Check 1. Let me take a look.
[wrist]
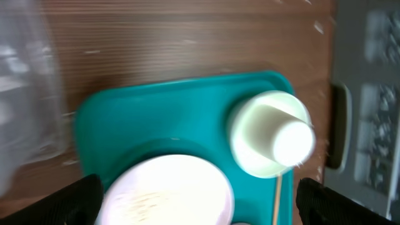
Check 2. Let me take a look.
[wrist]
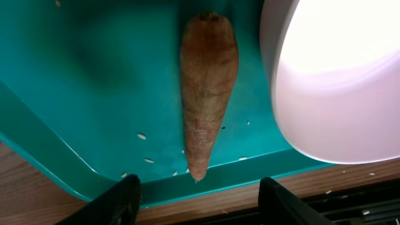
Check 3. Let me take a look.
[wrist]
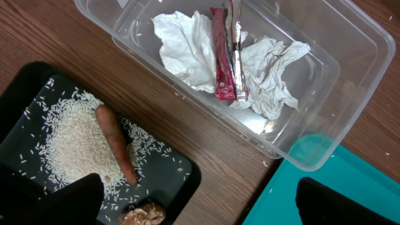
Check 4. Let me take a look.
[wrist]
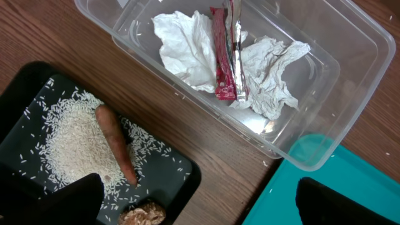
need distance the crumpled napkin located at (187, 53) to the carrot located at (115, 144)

0.162 m

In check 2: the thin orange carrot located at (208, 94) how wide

I'd say 0.024 m.

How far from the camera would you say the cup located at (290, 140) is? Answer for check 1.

Looks like 0.233 m.

